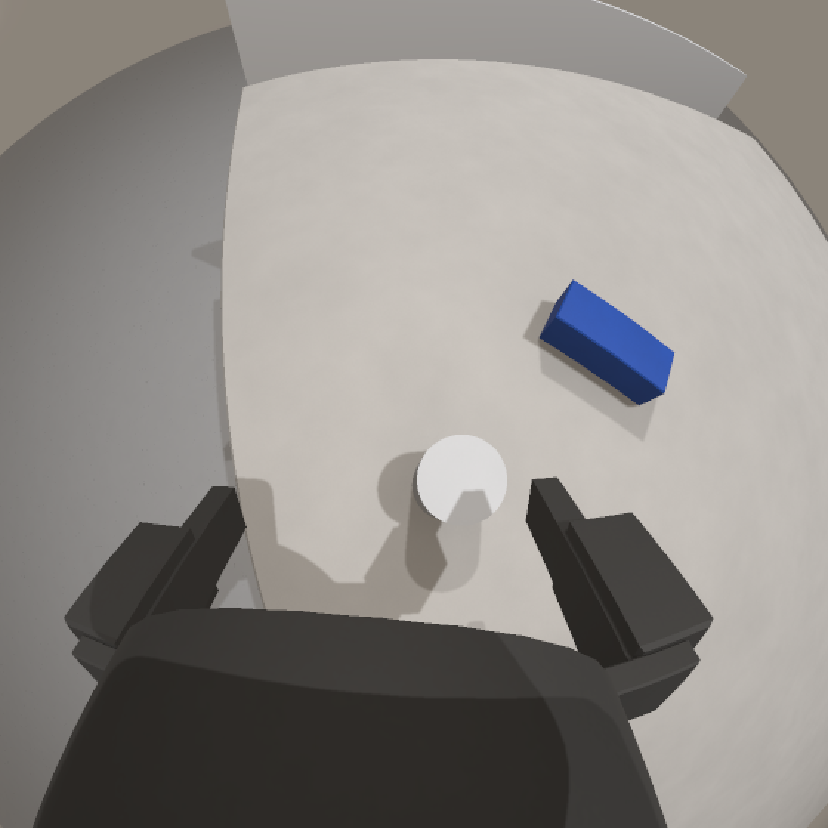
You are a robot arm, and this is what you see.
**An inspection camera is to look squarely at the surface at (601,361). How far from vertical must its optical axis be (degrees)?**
Approximately 90 deg.

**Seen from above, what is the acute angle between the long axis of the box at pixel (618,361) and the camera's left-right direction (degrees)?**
Approximately 31 deg.

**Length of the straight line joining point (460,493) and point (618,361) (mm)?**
Approximately 114 millimetres.

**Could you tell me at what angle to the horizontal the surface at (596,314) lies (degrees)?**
Approximately 0 deg.

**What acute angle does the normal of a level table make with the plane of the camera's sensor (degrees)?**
Approximately 76 deg.

